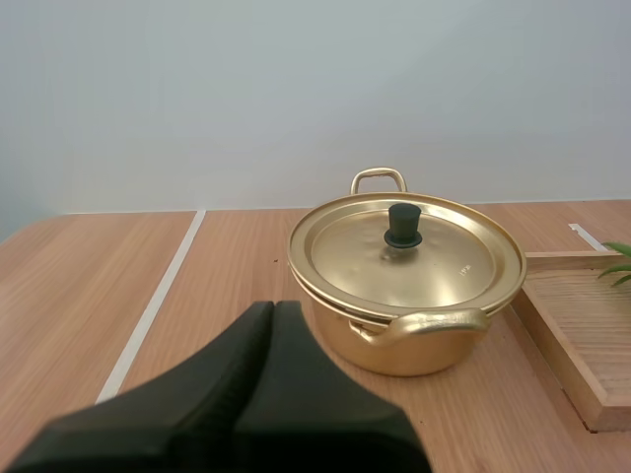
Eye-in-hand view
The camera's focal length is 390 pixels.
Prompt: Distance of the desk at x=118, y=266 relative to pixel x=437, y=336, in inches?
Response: around 12.9 inches

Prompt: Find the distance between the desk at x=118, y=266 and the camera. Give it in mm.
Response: around 396 millimetres

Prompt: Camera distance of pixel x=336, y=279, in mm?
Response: around 259 millimetres

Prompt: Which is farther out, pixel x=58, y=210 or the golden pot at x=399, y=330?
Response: pixel x=58, y=210

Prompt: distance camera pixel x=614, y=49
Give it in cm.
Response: around 40.2 centimetres

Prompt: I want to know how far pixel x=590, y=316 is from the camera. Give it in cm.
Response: around 30.6 centimetres

